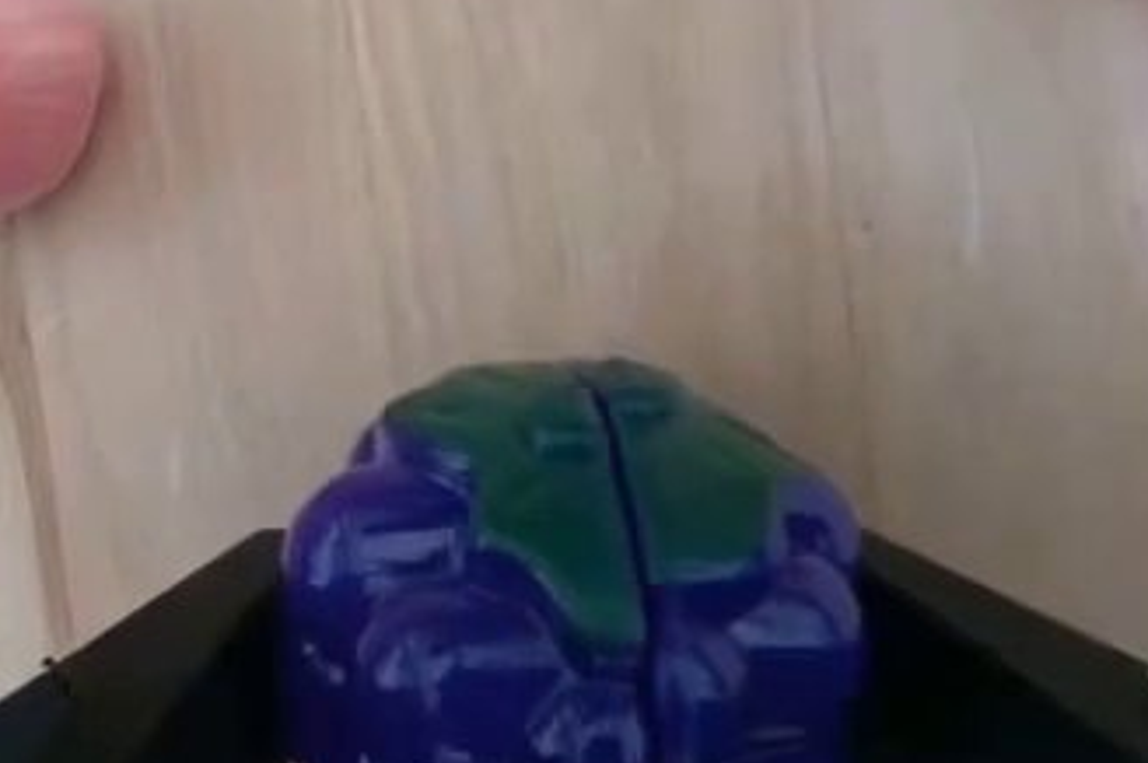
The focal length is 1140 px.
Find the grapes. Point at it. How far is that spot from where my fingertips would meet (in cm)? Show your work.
Where the fingertips would meet: pixel (558, 574), depth ≈ 10.9 cm
Grapes: pixel (572, 659), depth ≈ 7.8 cm
Ahead = object depth − fingertip depth = 7.8 − 10.9 = -3.1 cm
Right of the fingertips ≈ -0.2 cm
Down from the fingertips ≈ 0.1 cm
Distance = √(ahead² + right² + down²) = √((-3.1)² + (-0.2)² + 0.1²) = 3.1 cm
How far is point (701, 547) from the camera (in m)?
0.082
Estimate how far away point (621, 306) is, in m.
0.115
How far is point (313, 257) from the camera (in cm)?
12.6
